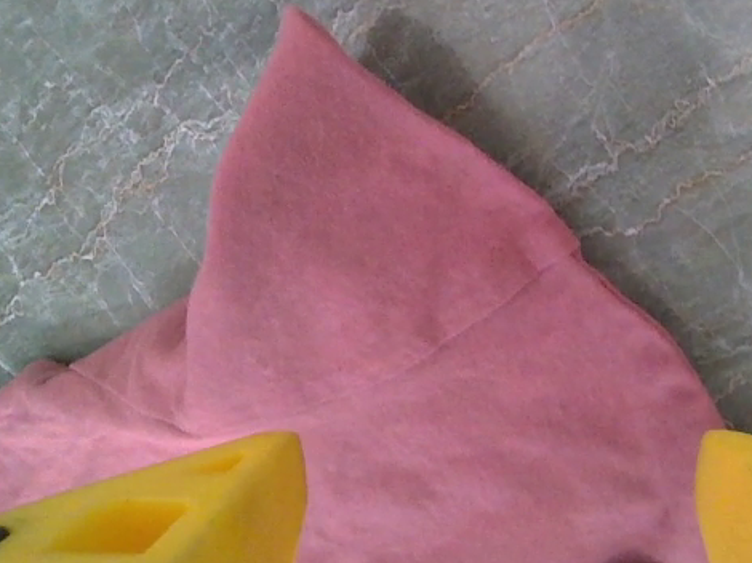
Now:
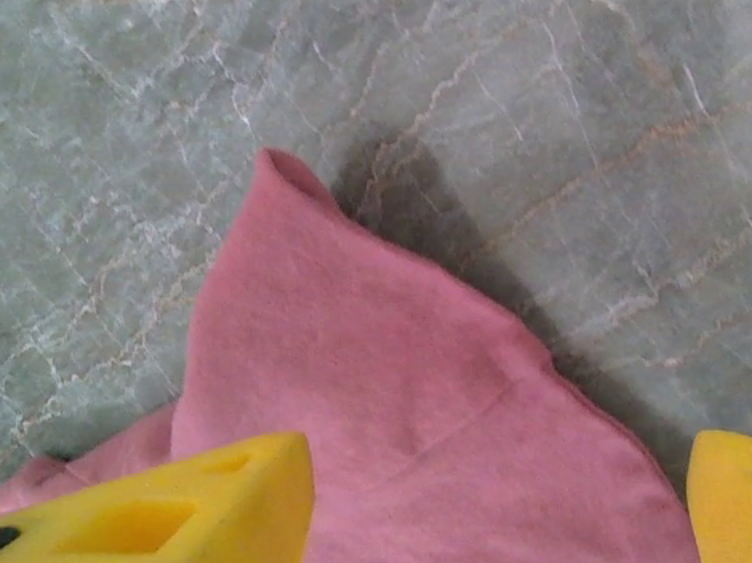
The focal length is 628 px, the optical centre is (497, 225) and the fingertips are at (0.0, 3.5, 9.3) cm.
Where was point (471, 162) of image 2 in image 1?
[428, 27]
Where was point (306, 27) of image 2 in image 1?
out of view
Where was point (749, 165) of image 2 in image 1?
[707, 19]
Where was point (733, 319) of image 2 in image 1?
[692, 184]
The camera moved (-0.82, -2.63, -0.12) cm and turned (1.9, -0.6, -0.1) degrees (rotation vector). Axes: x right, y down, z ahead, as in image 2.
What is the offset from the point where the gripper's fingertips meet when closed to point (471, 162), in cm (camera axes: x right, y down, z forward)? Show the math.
In image 1: (428, 27)
Lens distortion: small
Without the rotation = (428, 27) rotated by (-1.9, 0.6, 0.1) degrees = (436, 50)
Shift in y = 50 - 162 = -112 px
Pixels from centre = 50 - 225 = -175 px
Depth = (focal length * move down - pixels from centre * move ahead) / shift = (628 * (-2.63) - (-175) * (-0.12)) / (-112) = (-1651.64 - 21) / (-112) = -1672.64 / (-112) = 14.9 cm
Right of the camera = (x - centre x) * depth / focal length = (471 - 497) * 14.9 / 628 = -0.6 cm
Down from the camera = (y - centre y) * depth / focal length = (162 - 225) * 14.9 / 628 = -1.5 cm
Offset = (right, down, depth) - fingertips = (-0.6, -1.5, 14.9) - (0.0, 3.5, 9.3) = (-0.6, -5.0, 5.6) cm
If I closed now, would that point be between the fingertips? no
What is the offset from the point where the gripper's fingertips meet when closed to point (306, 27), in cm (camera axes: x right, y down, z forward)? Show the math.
In image 1: out of view, so can't triangulate
Depth: about 14.8 cm
Right of the camera = (x - centre x) * depth / focal length = (306 - 497) * 14.8 / 628 = -4.5 cm
Down from the camera = (y - centre y) * depth / focal length = (27 - 225) * 14.8 / 628 = -4.7 cm
Offset = (right, down, depth) - fingertips = (-4.5, -4.7, 14.8) - (0.0, 3.5, 9.3) = (-4.5, -8.2, 5.5) cm
If I closed now, would that point be between the fingertips? no
